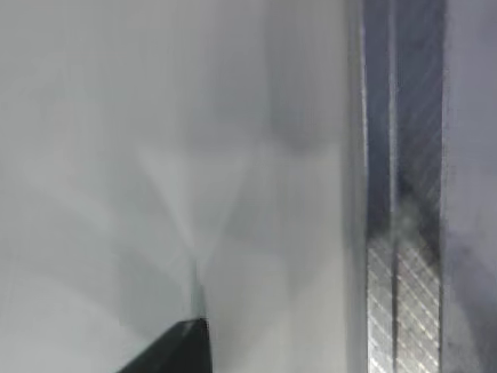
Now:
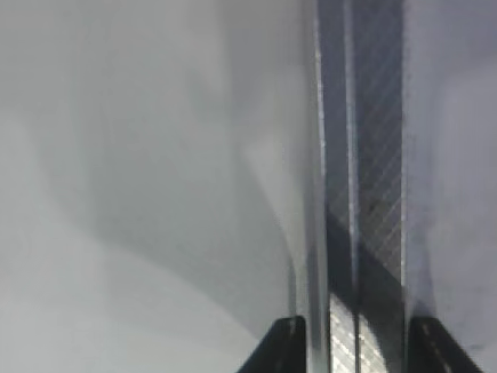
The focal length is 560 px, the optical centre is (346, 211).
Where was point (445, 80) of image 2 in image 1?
[478, 111]
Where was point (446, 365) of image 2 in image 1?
on the gripper
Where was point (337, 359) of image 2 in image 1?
out of view
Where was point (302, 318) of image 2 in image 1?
on the gripper
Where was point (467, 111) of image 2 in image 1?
out of view
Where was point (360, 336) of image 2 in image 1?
[396, 360]
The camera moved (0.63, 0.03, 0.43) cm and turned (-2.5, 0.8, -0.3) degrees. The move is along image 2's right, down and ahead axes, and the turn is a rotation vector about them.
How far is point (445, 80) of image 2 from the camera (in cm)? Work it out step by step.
Match in image 1: (478, 111)
Lens distortion: small
With the camera's turn undone = (478, 111) rotated by (2.5, -0.8, 0.3) degrees = (471, 87)
Parallax in x = 471 - 445 = 26 px
Pixels from centre = 471 - 346 = 125 px
Depth = (focal length * move right - pixels from centre * move ahead) / parallax = (560 * 0.63 - 125 * 0.43) / 26 = (352.8 - 53.75) / 26 = 299.05 / 26 = 11.5 cm
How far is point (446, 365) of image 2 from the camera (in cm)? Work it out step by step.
Match in image 1: it moves with the camera, so can't triangulate
Depth ~ 9.4 cm
